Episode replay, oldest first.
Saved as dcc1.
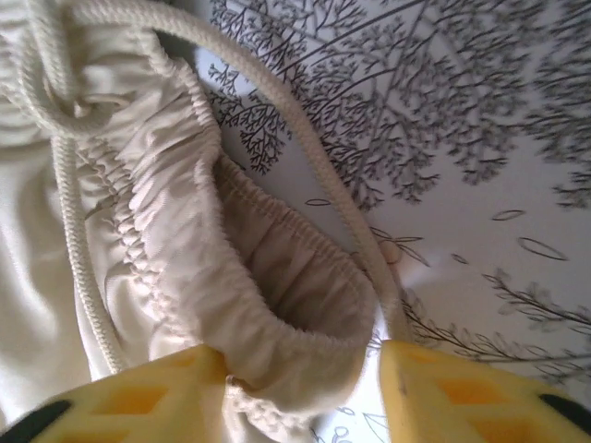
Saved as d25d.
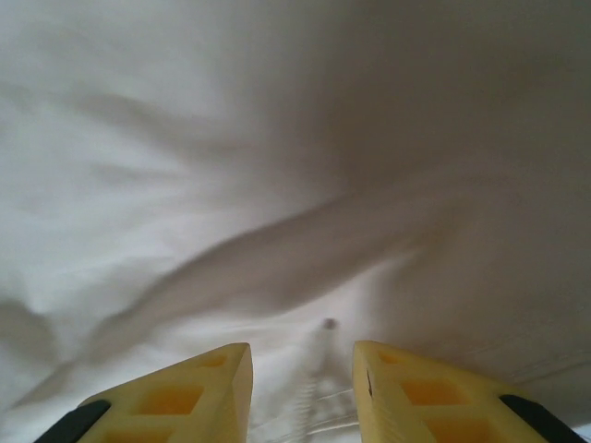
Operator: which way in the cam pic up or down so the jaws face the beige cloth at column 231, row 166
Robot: up
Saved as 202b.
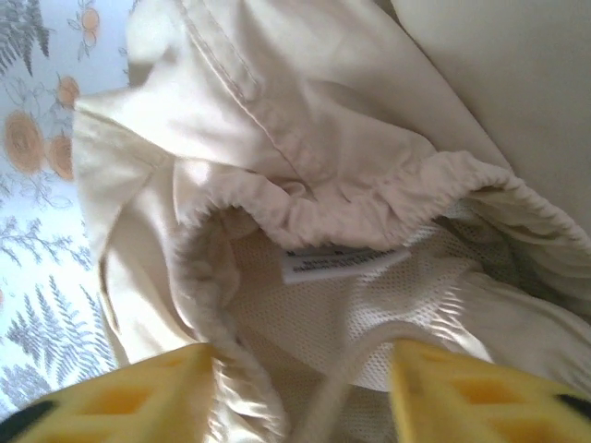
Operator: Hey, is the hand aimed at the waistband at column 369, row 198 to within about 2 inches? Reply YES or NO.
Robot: YES
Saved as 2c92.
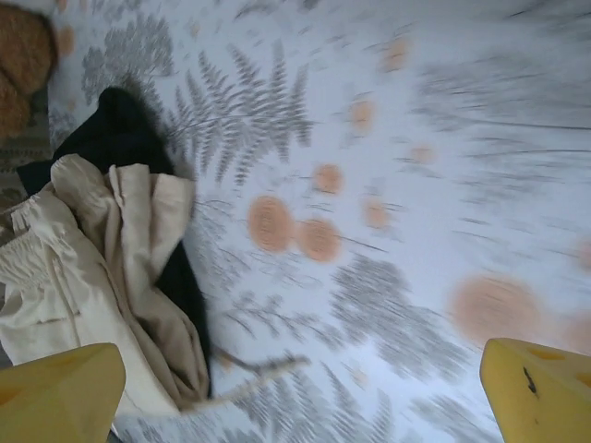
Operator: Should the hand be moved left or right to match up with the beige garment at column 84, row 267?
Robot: left
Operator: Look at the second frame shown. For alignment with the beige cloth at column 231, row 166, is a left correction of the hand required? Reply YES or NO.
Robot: YES
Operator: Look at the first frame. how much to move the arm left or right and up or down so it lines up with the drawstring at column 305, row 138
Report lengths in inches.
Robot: 0.0 inches to the right, 2.0 inches up
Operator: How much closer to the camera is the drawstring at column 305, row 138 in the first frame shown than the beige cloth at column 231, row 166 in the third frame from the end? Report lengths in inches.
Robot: 1.0 inches
